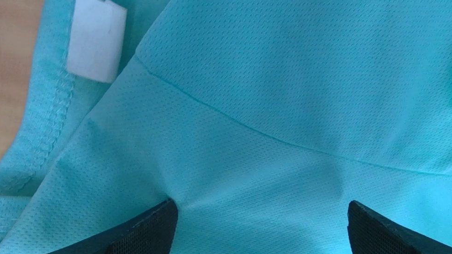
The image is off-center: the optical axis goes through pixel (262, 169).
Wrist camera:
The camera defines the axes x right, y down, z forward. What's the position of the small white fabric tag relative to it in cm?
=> (-5.6, -4.9, 10.2)
